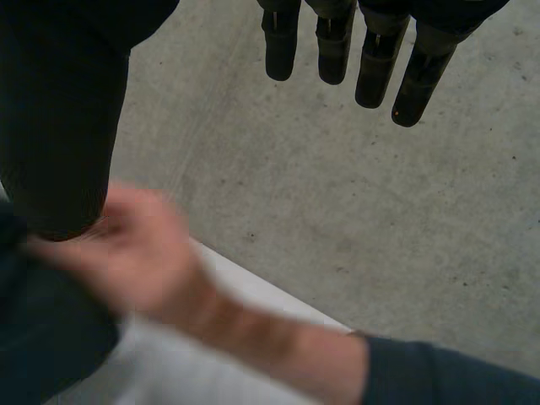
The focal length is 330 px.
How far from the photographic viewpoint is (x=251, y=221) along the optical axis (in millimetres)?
737

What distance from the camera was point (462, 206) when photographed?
65.0 cm

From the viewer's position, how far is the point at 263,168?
712mm

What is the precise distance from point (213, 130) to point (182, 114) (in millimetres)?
79

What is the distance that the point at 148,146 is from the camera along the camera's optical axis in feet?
2.47

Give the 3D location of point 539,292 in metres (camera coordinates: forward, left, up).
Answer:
(0.650, -0.538, -0.183)

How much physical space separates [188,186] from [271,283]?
289 millimetres

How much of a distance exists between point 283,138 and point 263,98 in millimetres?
93

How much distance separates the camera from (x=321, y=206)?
27.66 inches

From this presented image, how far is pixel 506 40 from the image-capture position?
58.9 centimetres

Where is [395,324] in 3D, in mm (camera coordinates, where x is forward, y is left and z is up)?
(715, -277, -270)

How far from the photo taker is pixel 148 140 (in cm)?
75.1

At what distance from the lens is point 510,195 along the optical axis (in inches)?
24.81

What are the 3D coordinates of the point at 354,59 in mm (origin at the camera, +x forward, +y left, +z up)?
(640, -170, 271)

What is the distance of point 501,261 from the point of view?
65.3 cm

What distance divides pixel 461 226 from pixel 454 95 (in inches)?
10.00

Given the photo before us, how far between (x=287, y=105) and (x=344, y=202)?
0.23 metres

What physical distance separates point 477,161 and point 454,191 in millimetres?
70
